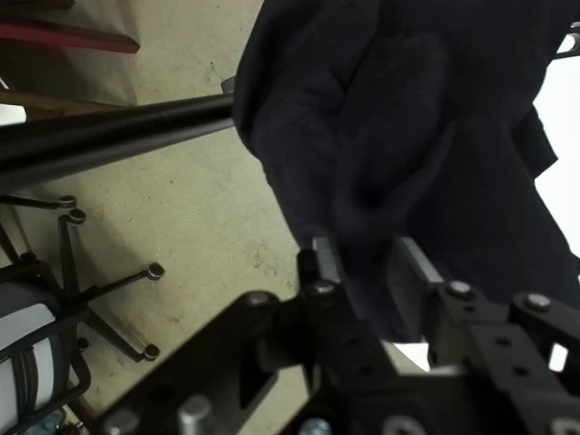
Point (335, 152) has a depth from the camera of 18.7 cm.
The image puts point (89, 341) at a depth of 234.0 cm.
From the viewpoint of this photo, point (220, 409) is 9.5 cm away.
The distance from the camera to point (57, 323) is 170.0 cm.
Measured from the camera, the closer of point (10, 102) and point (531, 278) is point (531, 278).
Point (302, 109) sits 18.7 cm from the camera.
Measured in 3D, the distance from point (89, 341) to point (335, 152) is 250.9 cm.
